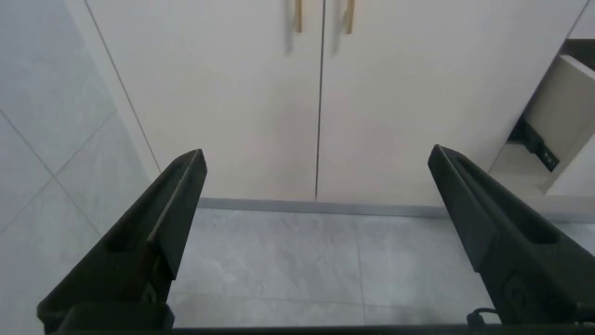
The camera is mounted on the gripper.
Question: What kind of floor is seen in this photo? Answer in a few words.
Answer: A grey tiled floor

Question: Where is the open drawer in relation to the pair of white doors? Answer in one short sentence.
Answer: The open drawer is to the right of the white doors.

Question: which is deeper pixel 577,194 or pixel 492,23
Answer: Pixel 577,194.

Question: Would you say pixel 234,182 is behind pixel 16,15, depth-wise, from the camera's view? Reply YES or NO.
Answer: YES.

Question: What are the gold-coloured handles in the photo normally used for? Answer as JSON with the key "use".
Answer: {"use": "pulling the doors open and closed"}

